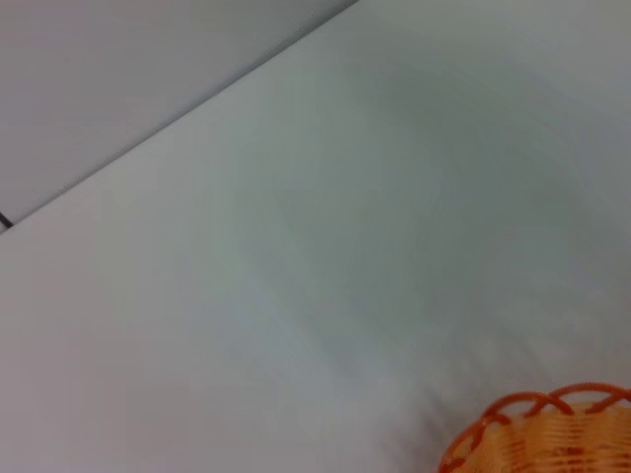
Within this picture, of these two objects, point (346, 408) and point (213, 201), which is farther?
point (213, 201)

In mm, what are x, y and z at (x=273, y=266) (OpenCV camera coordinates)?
(-19, 15, 322)

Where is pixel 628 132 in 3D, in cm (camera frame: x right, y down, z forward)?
(18.4, -6.2, 34.9)

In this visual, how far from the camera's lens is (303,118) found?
14.09 inches

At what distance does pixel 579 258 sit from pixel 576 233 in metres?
0.015

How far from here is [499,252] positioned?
322 millimetres

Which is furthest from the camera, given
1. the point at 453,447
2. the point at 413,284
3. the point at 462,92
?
the point at 462,92

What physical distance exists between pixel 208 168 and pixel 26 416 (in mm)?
159

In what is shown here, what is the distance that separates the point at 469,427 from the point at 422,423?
22 millimetres

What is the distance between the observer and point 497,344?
0.303 metres

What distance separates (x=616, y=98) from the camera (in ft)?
1.175

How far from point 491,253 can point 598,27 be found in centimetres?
17.3

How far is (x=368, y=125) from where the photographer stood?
0.355m

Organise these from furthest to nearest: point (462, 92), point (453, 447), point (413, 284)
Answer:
point (462, 92) > point (413, 284) > point (453, 447)

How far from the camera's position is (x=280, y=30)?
1.192 ft

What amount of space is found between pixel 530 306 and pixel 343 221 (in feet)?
0.350

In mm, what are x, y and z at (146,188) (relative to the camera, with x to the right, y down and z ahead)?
(-92, -29, 343)

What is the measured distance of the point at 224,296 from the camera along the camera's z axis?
0.317 m

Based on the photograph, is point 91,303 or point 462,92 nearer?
point 91,303

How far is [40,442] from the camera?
0.958ft

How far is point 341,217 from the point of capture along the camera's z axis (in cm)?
33.2

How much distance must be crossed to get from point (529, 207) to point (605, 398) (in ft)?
0.348

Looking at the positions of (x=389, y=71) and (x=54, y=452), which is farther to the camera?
(x=389, y=71)
